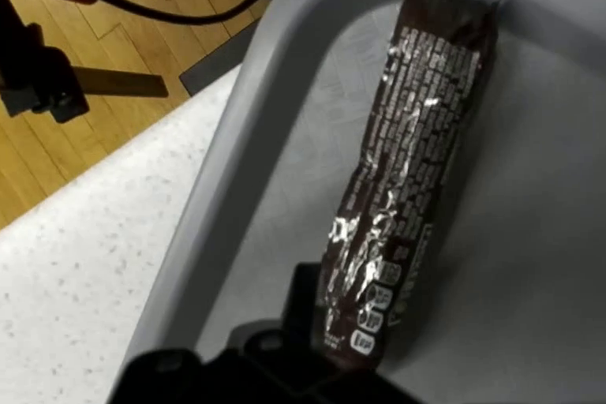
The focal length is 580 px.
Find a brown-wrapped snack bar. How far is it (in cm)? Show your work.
Pixel: (444, 31)
Edge pixels: (360, 157), (444, 183)
Size in pixels = sqrt((444 - 360)^2 + (183 - 157)^2) = 88 px
Physical size: about 2.7 cm
Distance = focal length * physical size / size in pixels = 580 * 2.7 / 88 = 17.8 cm
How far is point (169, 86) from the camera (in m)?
1.107
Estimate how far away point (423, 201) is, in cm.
17.6
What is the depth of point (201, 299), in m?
0.219
